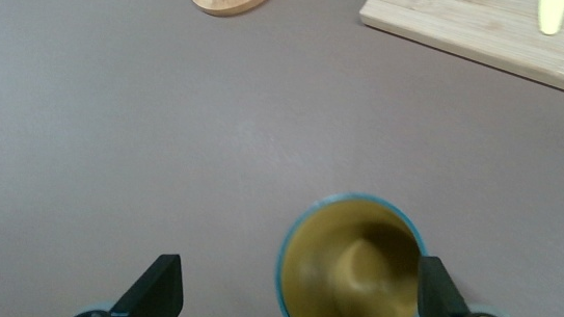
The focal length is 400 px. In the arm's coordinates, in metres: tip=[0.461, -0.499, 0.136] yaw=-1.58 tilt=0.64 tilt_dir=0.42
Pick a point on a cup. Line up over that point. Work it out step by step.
Cup: at (348, 278)
Where the gripper would land: (367, 301)
Error right in the image ≈ -0.011 m
Error up in the image ≈ 0.015 m
Image right, in the arm's axes = (cos(yaw), sin(yaw)) = (cos(-1.58), sin(-1.58)) = (-0.009, -1.000)
Image up, in the arm's axes = (-sin(yaw), cos(yaw)) = (1.000, -0.009)
Move = error right × image right + error up × image up = -0.011 × (-0.009, -1.000) + 0.015 × (1.000, -0.009) = (0.015, 0.011) m
New position = tip + move = (0.461, -0.499) + (0.015, 0.011) = (0.476, -0.488) m
Length of the move = √(0.015² + 0.011²) = 0.019 m
Lined up before the move (within 0.02 m)? 0.019 < 0.02, so yes
